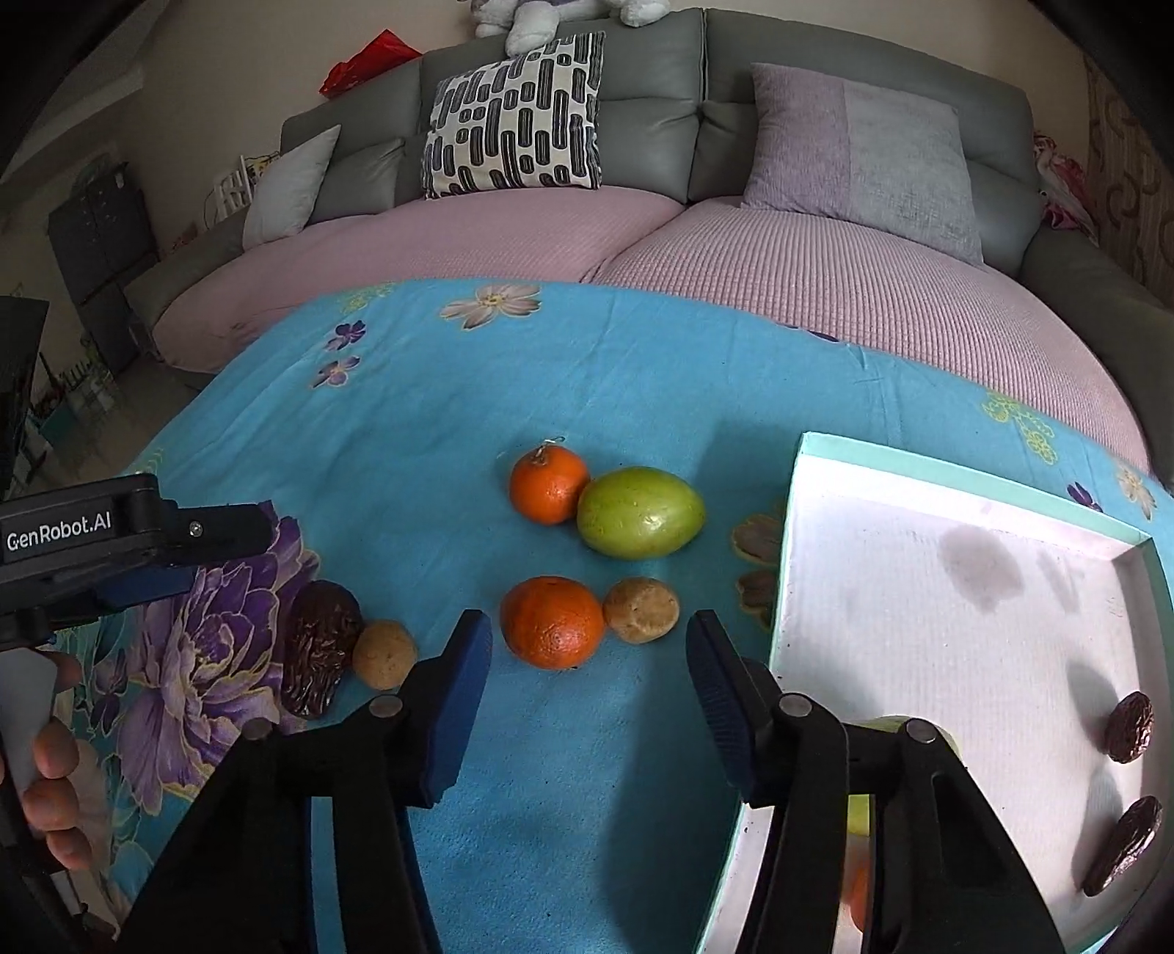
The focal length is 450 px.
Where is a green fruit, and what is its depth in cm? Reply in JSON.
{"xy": [633, 511], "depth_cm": 16.4}
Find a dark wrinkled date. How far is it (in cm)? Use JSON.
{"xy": [323, 624], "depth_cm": 14.0}
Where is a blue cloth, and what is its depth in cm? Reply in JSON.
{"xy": [580, 829], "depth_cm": 11.4}
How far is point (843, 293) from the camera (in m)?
0.328
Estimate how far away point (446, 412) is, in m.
0.251
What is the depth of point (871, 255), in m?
0.382
